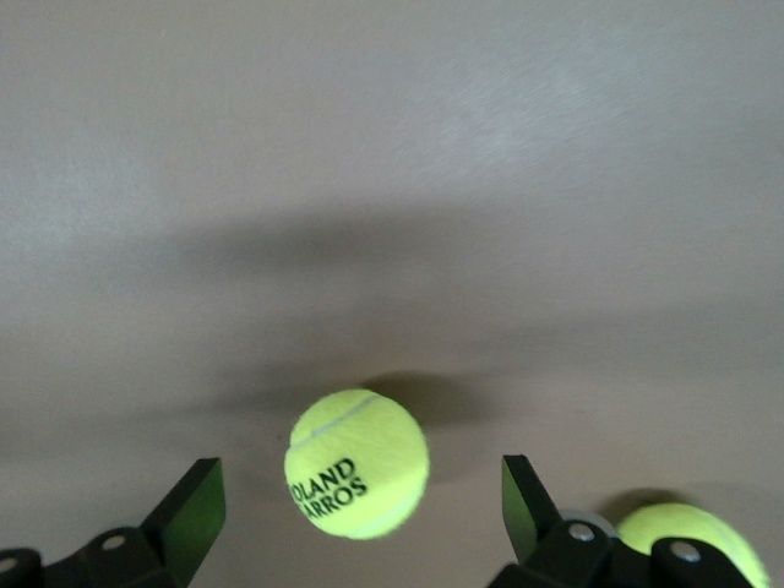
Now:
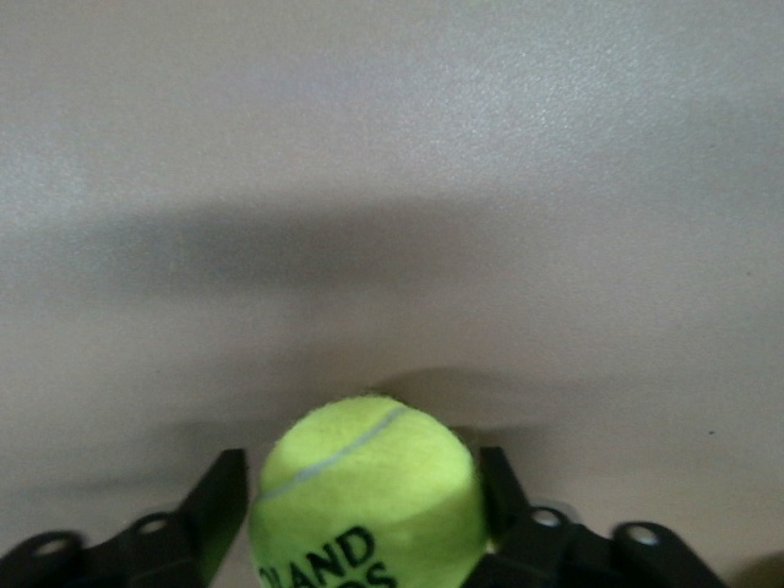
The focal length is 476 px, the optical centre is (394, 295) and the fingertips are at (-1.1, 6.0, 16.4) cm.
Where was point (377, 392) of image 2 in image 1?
[366, 383]
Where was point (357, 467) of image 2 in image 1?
[346, 428]
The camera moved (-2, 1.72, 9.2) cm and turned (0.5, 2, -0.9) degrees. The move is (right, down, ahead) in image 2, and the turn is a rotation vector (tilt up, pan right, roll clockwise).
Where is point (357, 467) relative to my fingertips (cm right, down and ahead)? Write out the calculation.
In image 1: (346, 428)
Lens distortion: small
With the camera's turn undone = (346, 428) rotated by (-0.5, -2, 0.9) degrees = (327, 432)
Parallax in y = 432 - 467 = -35 px
Pixels from centre = 432 - 295 = 137 px
Depth = (focal length * move down - pixels from centre * move ahead) / parallax = (476 * 1.72 - 137 * 9.2) / (-35) = (818.72 - 1260.4) / (-35) = -441.68 / (-35) = 12.6 cm
Right of the camera = (x - centre x) * depth / focal length = (357 - 394) * 12.6 / 476 = -1.0 cm
Down from the camera = (y - centre y) * depth / focal length = (467 - 295) * 12.6 / 476 = 4.6 cm
From the fingertips = (right, down, depth) - fingertips = (-1.0, 4.6, 12.6) - (-1.1, 6.0, 16.4) = (0.1, -1.4, -3.8) cm
Between the fingers? no
